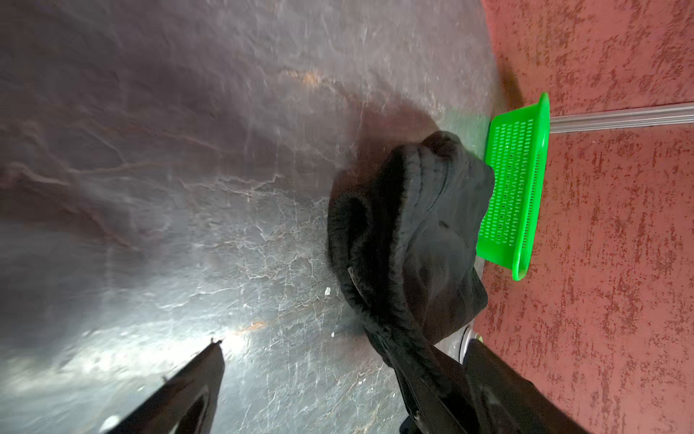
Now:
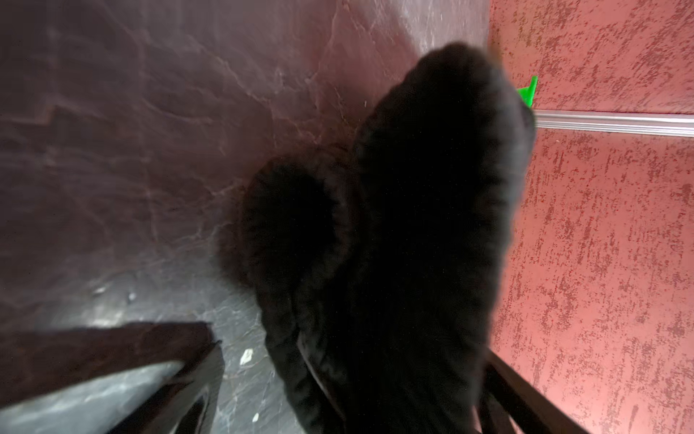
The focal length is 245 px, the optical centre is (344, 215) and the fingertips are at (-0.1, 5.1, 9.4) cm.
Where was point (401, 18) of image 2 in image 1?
[402, 94]
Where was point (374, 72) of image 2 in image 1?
[388, 130]
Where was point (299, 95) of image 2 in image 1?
[346, 154]
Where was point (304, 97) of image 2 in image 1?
[348, 154]
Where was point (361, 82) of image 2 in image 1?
[380, 138]
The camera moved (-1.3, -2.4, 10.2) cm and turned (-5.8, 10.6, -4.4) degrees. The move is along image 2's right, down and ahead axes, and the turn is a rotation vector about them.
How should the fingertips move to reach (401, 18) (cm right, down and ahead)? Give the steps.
Same point in image 1: (402, 94)
Lens distortion: small
With the camera's turn undone = (402, 94) rotated by (5.8, -10.6, 4.4) degrees = (368, 69)
Shift in y = 69 - 18 = 51 px
Pixels from centre = 69 - 215 = -146 px
Depth = (focal length * move down - pixels from centre * move ahead) / shift = (245 * (-2.4) - (-146) * 10.2) / 51 = (-588 - (-1489.2)) / 51 = 901.2 / 51 = 17.7 cm
Right of the camera ≈ 4.1 cm
Down from the camera ≈ -13.4 cm
From the fingertips = (right, down, depth) - fingertips = (4.1, -13.4, 17.7) - (-0.1, 5.1, 9.4) = (4.2, -18.5, 8.3) cm
If I closed now, would that point be between the fingertips? no
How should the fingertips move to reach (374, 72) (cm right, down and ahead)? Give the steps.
Same point in image 1: (388, 130)
Lens distortion: small
With the camera's turn undone = (388, 130) rotated by (5.8, -10.6, 4.4) degrees = (351, 105)
Shift in y = 105 - 72 = 33 px
Pixels from centre = 105 - 215 = -110 px
Depth = (focal length * move down - pixels from centre * move ahead) / shift = (245 * (-2.4) - (-110) * 10.2) / 33 = (-588 - (-1122)) / 33 = 534 / 33 = 16.2 cm
Right of the camera ≈ 2.0 cm
Down from the camera ≈ -8.9 cm
From the fingertips = (right, down, depth) - fingertips = (2.0, -8.9, 16.2) - (-0.1, 5.1, 9.4) = (2.1, -14.0, 6.8) cm
If I closed now, would that point be between the fingertips? no
